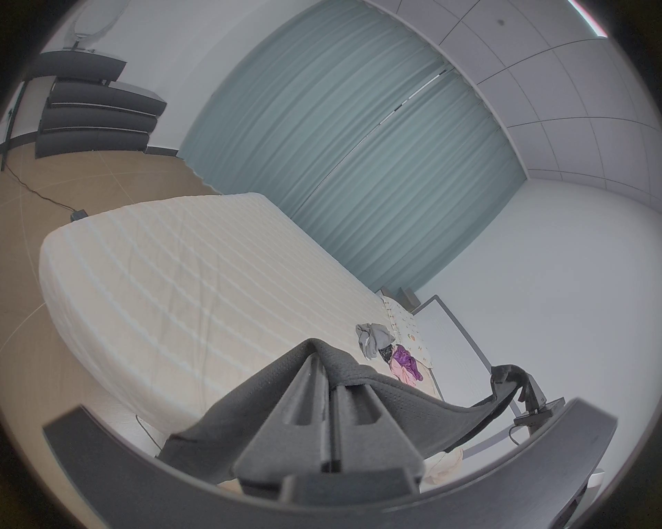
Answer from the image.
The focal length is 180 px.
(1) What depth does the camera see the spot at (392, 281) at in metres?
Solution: ~2.07 m
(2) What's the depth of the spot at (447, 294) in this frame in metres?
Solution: ~1.68 m
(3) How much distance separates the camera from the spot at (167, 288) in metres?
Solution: ~0.35 m
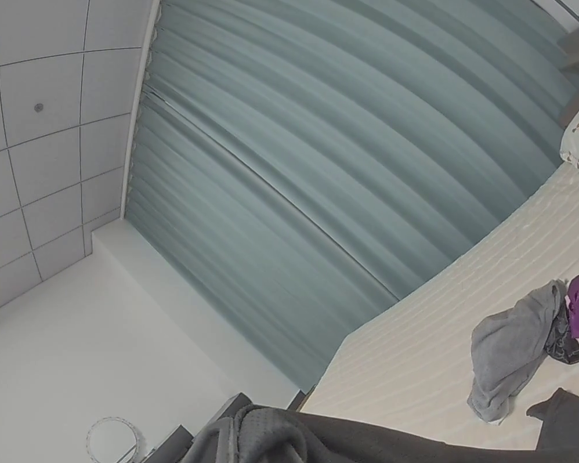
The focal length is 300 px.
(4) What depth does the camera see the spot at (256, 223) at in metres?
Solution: ~2.28 m
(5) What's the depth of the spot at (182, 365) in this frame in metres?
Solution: ~2.83 m
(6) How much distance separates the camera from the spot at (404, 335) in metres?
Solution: ~1.19 m
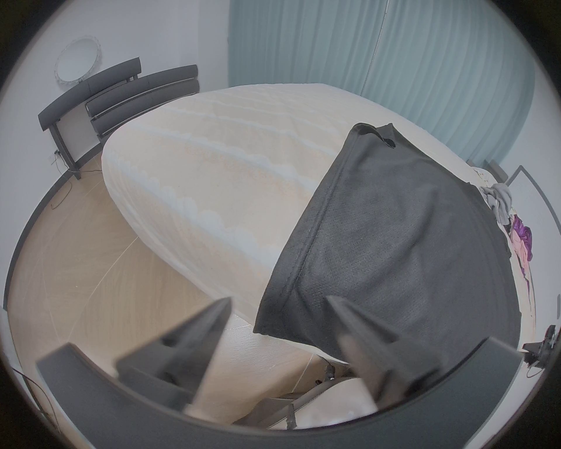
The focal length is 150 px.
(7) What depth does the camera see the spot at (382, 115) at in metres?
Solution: ~0.46 m
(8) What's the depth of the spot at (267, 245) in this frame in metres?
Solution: ~0.10 m
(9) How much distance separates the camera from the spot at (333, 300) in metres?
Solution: ~0.08 m
